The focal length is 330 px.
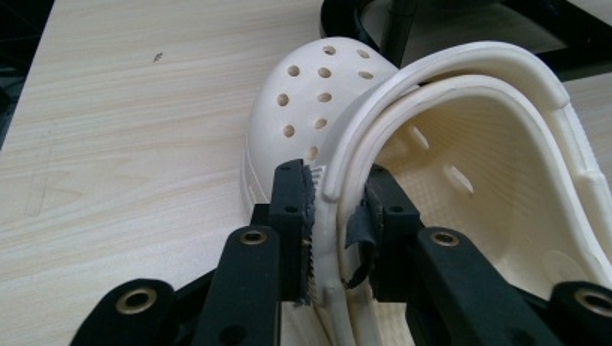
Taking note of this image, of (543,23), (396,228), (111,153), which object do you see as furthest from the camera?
(543,23)

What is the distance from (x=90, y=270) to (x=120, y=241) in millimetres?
20

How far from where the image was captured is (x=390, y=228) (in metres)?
0.08

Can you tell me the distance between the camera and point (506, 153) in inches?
4.69

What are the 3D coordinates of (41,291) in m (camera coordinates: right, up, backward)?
(-0.140, -0.063, -0.169)

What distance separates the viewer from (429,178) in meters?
0.17

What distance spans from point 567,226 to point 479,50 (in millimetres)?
63

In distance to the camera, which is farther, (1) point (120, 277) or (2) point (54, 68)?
(2) point (54, 68)

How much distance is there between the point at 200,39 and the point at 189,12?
0.192 feet

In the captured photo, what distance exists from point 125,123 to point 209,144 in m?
0.07

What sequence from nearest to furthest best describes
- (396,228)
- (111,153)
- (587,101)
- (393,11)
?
(396,228) < (393,11) < (111,153) < (587,101)

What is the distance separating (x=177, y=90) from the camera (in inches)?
10.69

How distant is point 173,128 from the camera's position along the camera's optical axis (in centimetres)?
24.5

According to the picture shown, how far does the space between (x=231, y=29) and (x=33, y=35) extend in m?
1.13

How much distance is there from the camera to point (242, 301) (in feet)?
0.18

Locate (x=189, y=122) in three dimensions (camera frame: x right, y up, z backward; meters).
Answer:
(-0.089, 0.039, -0.249)

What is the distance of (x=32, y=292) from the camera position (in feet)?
0.55

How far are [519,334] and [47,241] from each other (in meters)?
0.23

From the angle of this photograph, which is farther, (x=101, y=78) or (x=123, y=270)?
(x=101, y=78)

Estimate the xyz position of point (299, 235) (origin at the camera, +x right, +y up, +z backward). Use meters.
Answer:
(-0.002, -0.015, -0.078)

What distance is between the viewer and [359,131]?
0.09m

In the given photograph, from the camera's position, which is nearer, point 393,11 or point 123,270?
point 123,270

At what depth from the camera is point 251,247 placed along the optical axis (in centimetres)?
6.8
